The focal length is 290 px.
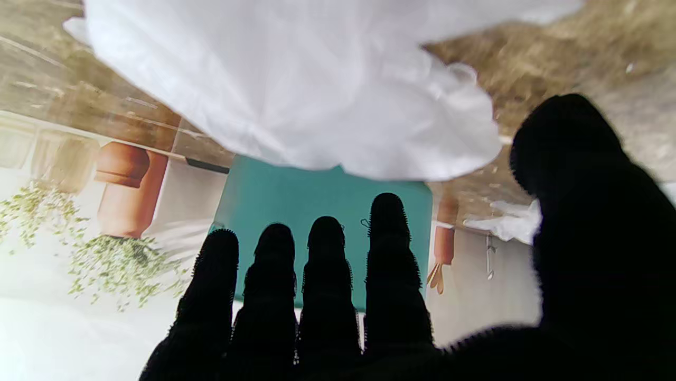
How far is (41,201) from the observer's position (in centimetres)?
46.5

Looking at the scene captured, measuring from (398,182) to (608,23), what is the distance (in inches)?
8.51

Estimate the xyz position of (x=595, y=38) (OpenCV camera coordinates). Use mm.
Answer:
(104, -58, 110)

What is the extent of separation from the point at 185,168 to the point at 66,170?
181 mm

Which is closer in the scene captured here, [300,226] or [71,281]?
[300,226]

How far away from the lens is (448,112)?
182 mm

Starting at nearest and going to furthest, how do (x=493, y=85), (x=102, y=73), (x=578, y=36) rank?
1. (x=578, y=36)
2. (x=493, y=85)
3. (x=102, y=73)

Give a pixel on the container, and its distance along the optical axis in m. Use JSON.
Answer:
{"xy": [296, 206], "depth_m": 0.253}

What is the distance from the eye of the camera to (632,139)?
17.2 centimetres

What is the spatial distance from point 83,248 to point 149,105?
374 millimetres

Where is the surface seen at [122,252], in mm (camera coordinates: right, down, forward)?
(-364, 112, 508)

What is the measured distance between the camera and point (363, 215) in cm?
28.3

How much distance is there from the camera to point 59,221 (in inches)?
18.63

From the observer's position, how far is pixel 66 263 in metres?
0.475

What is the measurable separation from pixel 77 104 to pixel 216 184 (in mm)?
283

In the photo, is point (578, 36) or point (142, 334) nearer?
point (578, 36)

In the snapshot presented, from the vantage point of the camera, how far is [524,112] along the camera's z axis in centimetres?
16.8

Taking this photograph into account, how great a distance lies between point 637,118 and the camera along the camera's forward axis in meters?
0.153
